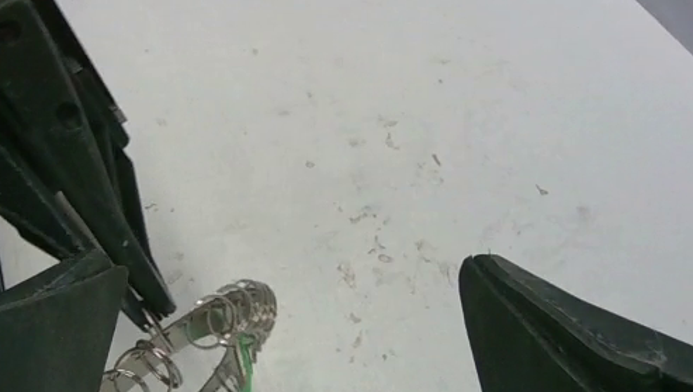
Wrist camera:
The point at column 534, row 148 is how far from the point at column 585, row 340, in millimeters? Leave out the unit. 488
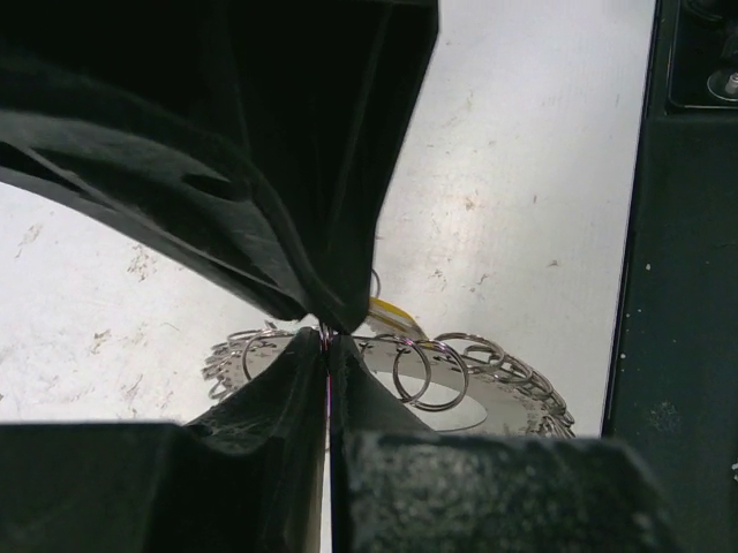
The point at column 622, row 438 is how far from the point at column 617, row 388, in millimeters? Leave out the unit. 26
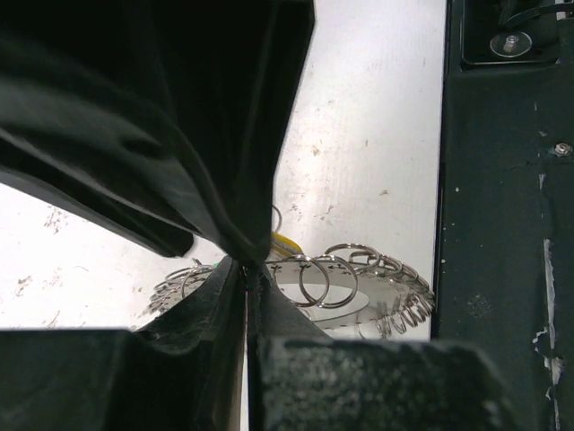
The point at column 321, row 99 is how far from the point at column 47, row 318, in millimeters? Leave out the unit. 313
